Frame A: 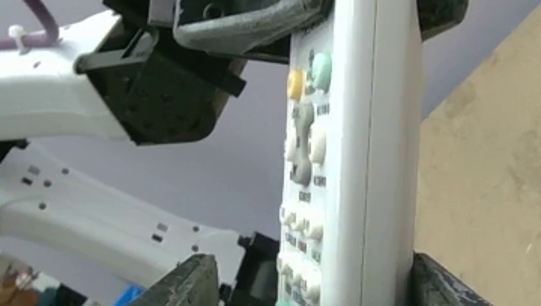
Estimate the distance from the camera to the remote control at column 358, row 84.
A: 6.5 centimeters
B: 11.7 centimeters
B: 11.7 centimeters
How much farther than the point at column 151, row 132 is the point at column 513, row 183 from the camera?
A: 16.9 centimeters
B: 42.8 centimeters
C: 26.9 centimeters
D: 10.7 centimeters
A: 16.9 centimeters
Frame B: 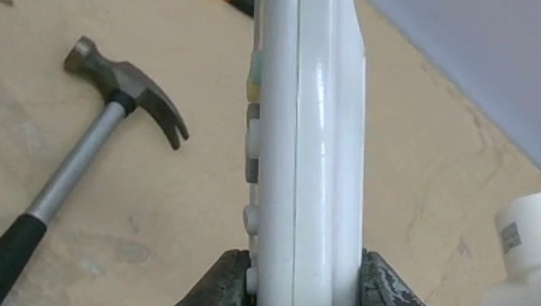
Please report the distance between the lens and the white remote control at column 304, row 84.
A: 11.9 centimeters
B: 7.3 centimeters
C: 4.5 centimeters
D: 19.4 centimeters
A: 11.9 centimeters
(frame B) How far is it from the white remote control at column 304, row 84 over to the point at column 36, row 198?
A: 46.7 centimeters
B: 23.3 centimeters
B: 23.3 centimeters
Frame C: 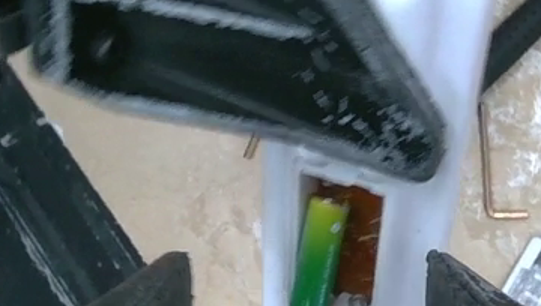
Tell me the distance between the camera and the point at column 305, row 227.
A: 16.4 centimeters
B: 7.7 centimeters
A: 16.4 centimeters
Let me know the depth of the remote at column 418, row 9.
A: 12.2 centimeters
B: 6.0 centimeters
A: 12.2 centimeters
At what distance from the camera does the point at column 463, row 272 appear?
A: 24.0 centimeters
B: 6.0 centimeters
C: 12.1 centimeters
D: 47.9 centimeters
C: 12.1 centimeters
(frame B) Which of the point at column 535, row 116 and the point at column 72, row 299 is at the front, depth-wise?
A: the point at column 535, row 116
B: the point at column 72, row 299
B: the point at column 72, row 299
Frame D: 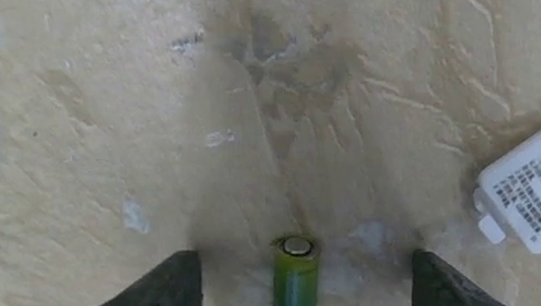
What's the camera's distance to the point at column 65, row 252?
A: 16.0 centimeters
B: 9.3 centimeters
A: 16.0 centimeters
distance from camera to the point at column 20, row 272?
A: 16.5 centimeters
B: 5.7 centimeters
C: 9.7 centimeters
A: 16.5 centimeters
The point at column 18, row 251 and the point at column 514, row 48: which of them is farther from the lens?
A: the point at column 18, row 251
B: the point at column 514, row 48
A: the point at column 18, row 251
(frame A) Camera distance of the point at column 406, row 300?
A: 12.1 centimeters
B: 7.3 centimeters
A: 12.1 centimeters
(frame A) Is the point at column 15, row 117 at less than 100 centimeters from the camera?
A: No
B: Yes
B: Yes
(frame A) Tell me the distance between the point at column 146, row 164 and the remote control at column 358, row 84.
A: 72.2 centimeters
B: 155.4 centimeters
A: 72.2 centimeters
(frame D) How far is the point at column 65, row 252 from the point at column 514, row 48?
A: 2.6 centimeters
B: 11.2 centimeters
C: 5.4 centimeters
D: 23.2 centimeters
B: 11.2 centimeters
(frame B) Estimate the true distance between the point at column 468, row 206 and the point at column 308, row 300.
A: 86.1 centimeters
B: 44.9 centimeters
B: 44.9 centimeters
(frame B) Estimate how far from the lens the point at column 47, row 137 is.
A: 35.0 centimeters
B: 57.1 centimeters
A: 35.0 centimeters
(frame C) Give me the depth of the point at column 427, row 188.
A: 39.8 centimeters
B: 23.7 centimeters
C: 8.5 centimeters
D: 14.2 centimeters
D: 14.2 centimeters
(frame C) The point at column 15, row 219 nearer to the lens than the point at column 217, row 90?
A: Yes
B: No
B: No
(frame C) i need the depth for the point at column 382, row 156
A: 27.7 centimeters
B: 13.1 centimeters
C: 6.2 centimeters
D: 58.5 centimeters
B: 13.1 centimeters
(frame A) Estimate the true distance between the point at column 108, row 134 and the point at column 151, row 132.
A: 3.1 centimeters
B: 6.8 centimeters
A: 3.1 centimeters
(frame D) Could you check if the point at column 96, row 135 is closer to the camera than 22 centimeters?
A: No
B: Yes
B: Yes
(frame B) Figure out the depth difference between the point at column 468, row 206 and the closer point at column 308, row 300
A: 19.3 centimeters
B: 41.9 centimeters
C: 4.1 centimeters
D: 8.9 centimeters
B: 41.9 centimeters
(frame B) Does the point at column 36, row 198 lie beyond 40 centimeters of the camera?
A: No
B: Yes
A: No
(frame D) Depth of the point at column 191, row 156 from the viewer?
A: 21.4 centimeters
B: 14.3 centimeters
B: 14.3 centimeters
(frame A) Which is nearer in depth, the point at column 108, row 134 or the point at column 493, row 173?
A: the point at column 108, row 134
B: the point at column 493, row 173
A: the point at column 108, row 134
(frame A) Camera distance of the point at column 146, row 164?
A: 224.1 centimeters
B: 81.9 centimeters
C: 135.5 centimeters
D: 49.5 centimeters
B: 81.9 centimeters
